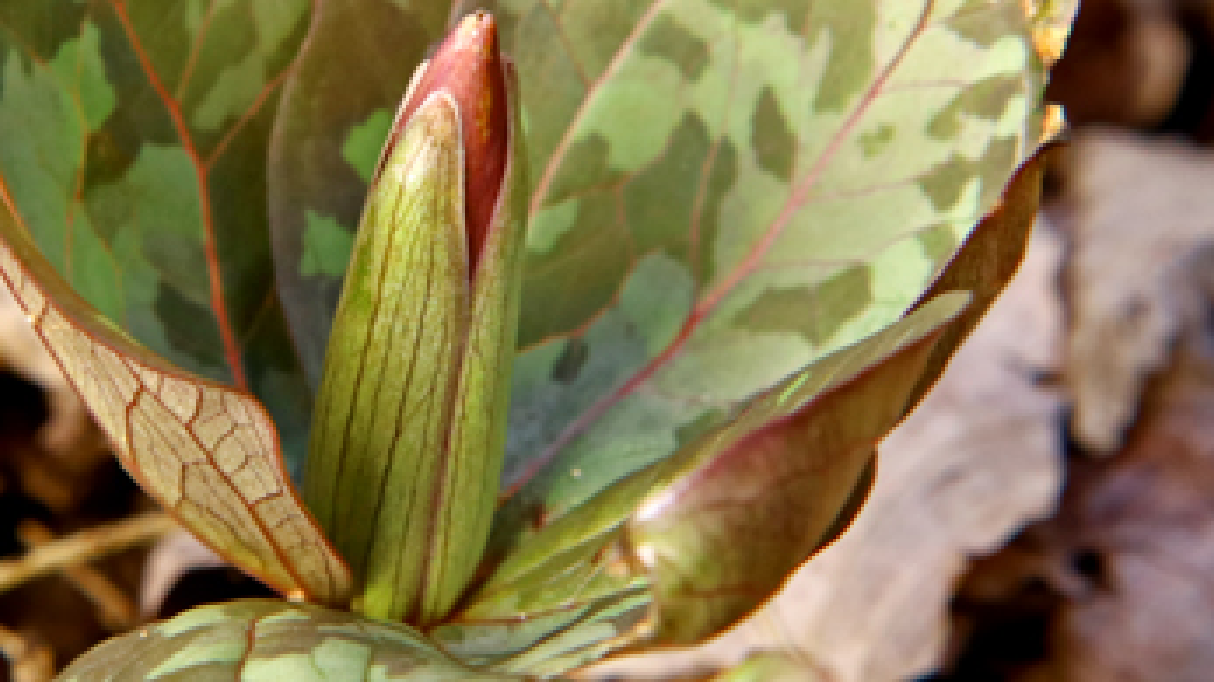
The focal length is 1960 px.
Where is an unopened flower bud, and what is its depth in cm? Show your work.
Position in the image: (428, 341)
Endpoints: (393, 620), (477, 12)
Apparent size = sqrt((477 - 393)^2 + (620 - 12)^2) = 614 px
Real size ≈ 3.7 cm
Distance from the camera = focal length * real size / apparent size = 1960 * 3.7 / 614 = 11.8 cm
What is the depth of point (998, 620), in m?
0.167
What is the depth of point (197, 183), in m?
0.133
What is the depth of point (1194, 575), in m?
0.167
